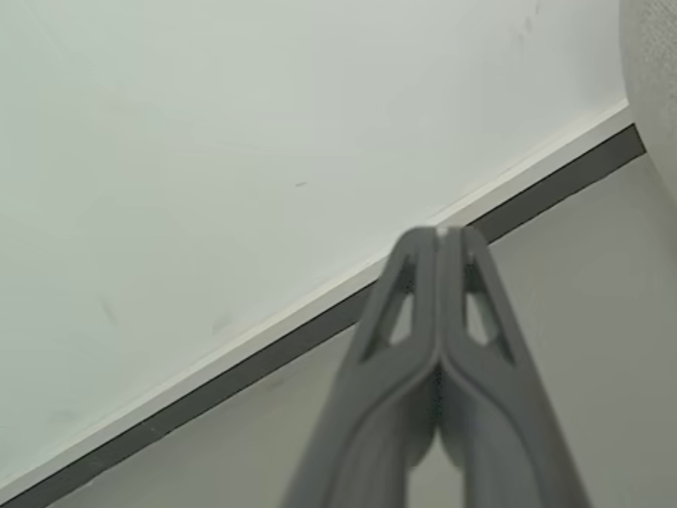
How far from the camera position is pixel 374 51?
681 millimetres

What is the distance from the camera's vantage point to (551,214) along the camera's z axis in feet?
2.605

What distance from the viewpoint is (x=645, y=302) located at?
0.643m

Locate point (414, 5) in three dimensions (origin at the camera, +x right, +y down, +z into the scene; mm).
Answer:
(69, -231, 652)

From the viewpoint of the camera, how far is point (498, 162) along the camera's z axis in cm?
76.1

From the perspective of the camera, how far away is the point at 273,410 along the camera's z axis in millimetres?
904

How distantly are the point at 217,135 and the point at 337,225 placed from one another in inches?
6.44

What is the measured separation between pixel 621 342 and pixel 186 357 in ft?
1.755

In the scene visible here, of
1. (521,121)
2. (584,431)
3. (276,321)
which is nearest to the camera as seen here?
(584,431)

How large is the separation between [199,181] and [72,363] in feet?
1.041

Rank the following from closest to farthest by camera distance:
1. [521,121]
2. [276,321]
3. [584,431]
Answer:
[584,431] < [521,121] < [276,321]

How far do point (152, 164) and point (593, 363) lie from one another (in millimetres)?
477

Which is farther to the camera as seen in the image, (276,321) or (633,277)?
(276,321)

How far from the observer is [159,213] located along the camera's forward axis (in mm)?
798

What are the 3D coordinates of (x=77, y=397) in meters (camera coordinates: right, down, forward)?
(-0.325, 0.179, 0.975)

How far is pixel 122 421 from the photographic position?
38.95 inches

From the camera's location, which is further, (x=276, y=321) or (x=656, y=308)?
(x=276, y=321)

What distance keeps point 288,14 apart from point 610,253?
1.289 feet

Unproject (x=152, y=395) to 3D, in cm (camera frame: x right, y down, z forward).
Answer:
(-23.3, 17.8, 96.8)

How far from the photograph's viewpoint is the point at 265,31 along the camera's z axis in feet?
2.202

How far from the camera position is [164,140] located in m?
0.743

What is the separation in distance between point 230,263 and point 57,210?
0.186m
